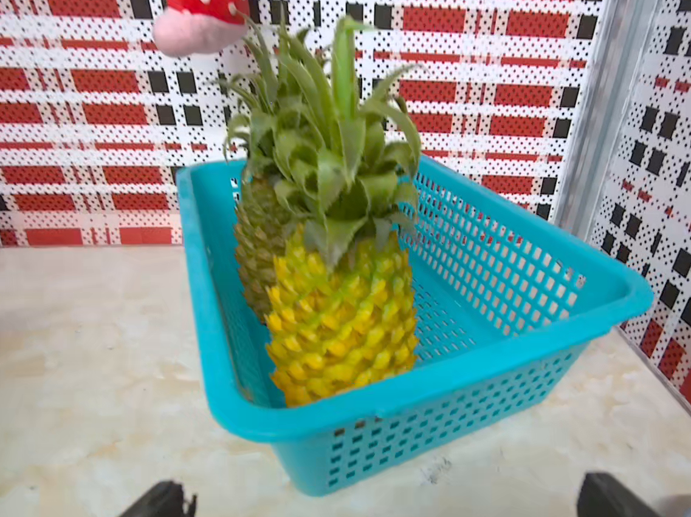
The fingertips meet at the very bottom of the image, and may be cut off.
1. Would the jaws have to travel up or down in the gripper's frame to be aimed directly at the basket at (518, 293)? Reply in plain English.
To aim directly at the basket at (518, 293), the end effector must shift, in its own frame, down.
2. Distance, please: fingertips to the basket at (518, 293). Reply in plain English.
The gap from the gripper tips to the basket at (518, 293) is around 27.8 cm.
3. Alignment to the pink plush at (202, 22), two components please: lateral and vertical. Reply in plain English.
Before approaching the pink plush at (202, 22), the arm must first move 14.9 cm to the left and 11.6 cm up.
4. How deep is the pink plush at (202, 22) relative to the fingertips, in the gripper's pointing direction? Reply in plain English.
Along where the gripper points, the separation between its tips and the pink plush at (202, 22) is 32.5 cm.
